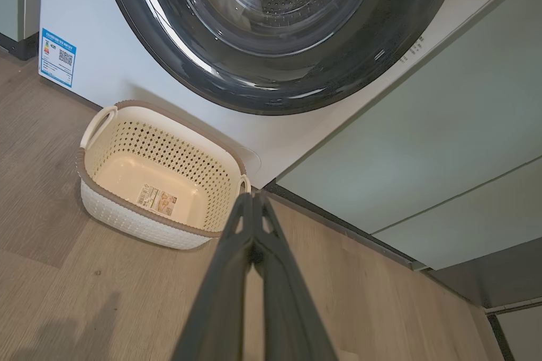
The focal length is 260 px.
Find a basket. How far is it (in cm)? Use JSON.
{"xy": [162, 174], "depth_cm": 60.9}
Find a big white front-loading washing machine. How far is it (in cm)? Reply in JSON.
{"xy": [244, 53], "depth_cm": 45.7}
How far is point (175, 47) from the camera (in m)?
0.433
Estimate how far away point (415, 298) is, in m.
0.944
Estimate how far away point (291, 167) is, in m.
0.664
